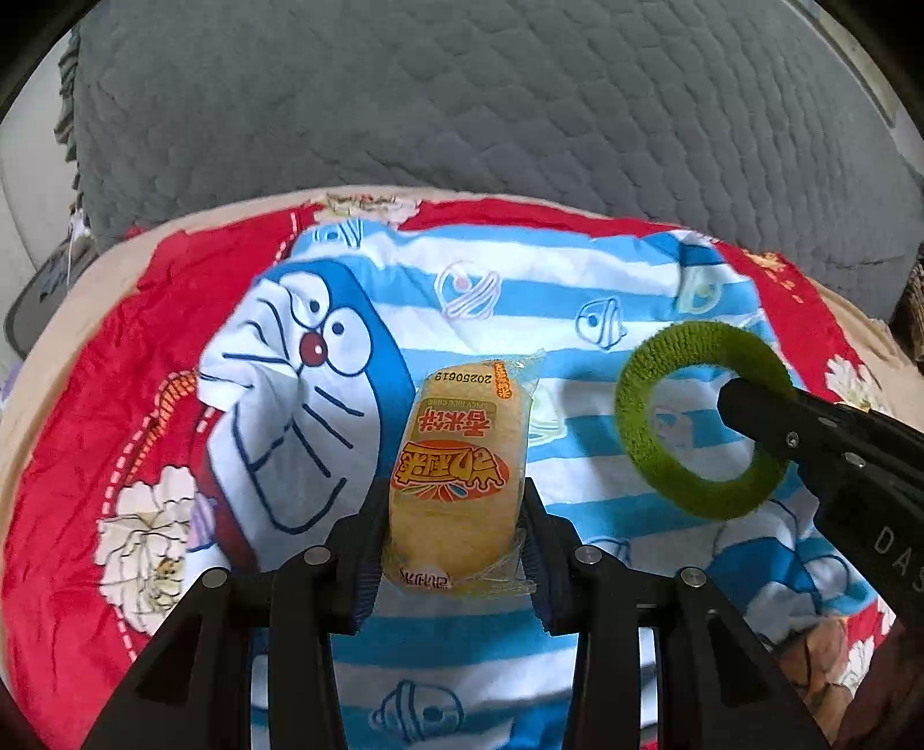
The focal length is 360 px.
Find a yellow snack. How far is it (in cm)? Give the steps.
Position in the image: (457, 477)
Edge pixels: (395, 468), (522, 480)
Span in pixels = √((522 − 395)² + (480 − 468)²) = 128 px
Physical span ≈ 3.8 cm
Distance from the camera = focal length × physical span ÷ span in pixels = 360 × 3.8 ÷ 128 = 10.7 cm
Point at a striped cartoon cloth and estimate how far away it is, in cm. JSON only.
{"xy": [312, 373], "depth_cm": 17.3}
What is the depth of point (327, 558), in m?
0.074
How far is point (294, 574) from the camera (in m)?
0.068
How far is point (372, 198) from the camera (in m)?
0.295
